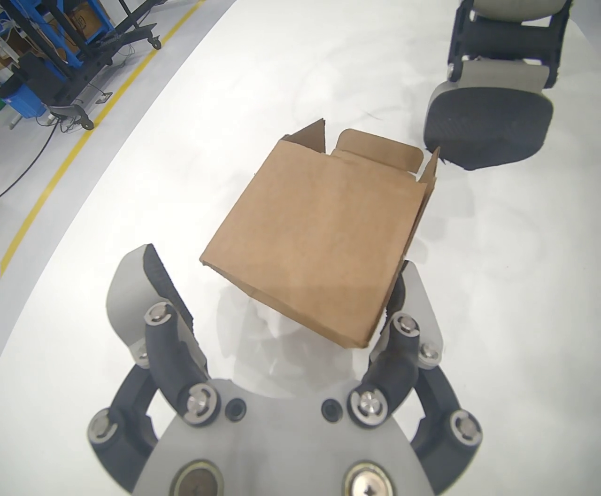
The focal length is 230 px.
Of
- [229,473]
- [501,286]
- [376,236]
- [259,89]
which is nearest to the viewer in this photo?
[229,473]

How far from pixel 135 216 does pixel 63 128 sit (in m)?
2.255

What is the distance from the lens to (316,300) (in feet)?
0.305

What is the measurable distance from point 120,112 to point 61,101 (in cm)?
44.2

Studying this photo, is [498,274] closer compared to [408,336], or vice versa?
[408,336]

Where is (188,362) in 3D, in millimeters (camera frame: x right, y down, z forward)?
(-32, 35, 71)

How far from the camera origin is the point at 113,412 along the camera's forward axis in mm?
64

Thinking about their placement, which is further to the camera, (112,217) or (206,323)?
(112,217)

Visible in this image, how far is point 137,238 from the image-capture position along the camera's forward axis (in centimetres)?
21.5

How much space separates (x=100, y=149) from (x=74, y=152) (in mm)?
244

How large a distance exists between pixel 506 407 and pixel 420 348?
11.4 cm

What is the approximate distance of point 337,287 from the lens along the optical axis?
0.094m

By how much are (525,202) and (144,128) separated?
41.6 centimetres

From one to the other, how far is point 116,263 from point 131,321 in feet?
0.533

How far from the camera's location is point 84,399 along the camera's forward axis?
16.1cm

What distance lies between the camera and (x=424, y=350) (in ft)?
0.260

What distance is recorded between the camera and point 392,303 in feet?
0.335

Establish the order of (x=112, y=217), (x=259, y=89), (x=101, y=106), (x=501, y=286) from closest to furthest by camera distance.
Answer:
(x=501, y=286) < (x=112, y=217) < (x=259, y=89) < (x=101, y=106)

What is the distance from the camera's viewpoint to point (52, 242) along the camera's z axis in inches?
44.47

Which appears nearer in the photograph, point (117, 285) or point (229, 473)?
point (229, 473)

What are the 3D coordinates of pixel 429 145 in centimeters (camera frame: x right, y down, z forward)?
(8.2, -6.1, 12.6)

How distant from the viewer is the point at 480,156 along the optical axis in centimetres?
11.8

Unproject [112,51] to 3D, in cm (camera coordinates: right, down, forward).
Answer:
(-143.8, -165.2, 167.8)
